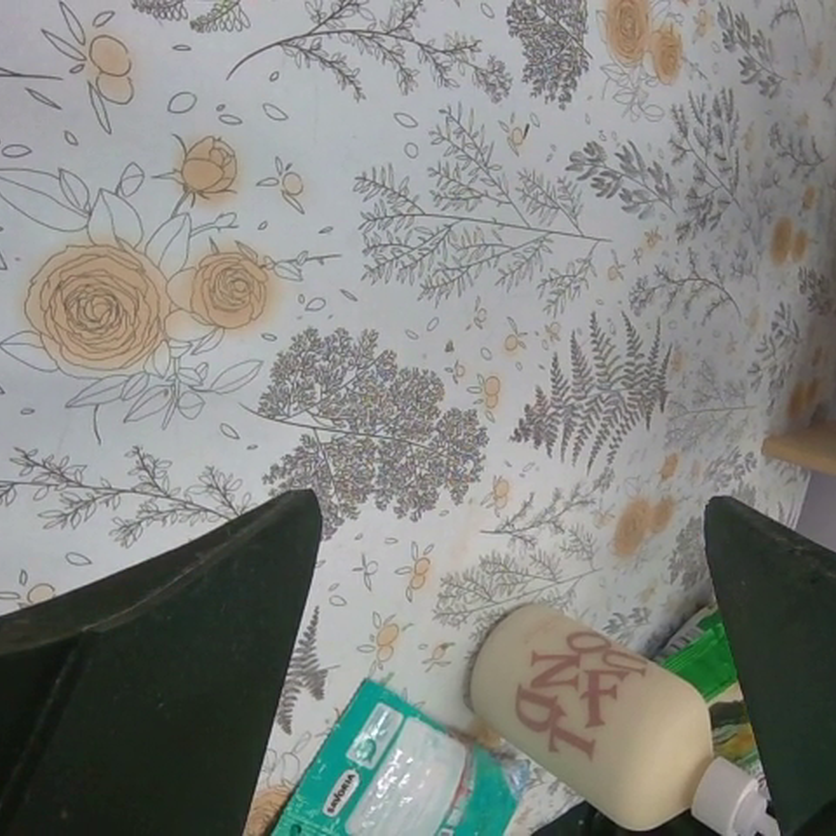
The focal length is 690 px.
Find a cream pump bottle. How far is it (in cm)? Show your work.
Location: (608, 714)
Opposite edges: (584, 797), (676, 676)
Size in the image = sqrt((676 - 584)^2 + (797 - 676)^2) = 152 px
Real size: about 7.5 cm
Distance from the camera = focal length * real size / size in the image = 690 * 7.5 / 152 = 34.0 cm
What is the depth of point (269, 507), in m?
0.13
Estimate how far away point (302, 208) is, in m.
0.24
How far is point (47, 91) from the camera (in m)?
0.18
